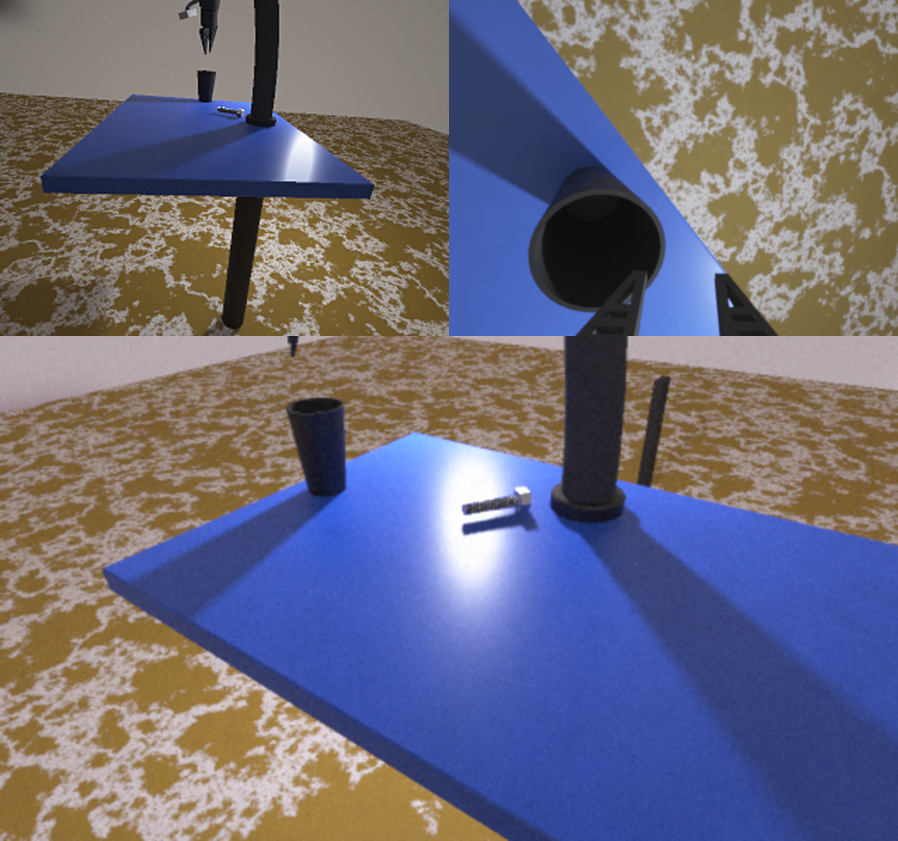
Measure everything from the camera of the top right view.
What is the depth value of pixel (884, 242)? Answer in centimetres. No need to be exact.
151

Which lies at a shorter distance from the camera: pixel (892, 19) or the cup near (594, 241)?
cup near (594, 241)

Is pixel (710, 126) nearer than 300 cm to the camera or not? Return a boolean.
True

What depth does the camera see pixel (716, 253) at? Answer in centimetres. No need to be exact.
128

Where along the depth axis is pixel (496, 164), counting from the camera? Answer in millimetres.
262

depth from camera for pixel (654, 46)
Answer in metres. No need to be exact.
1.06

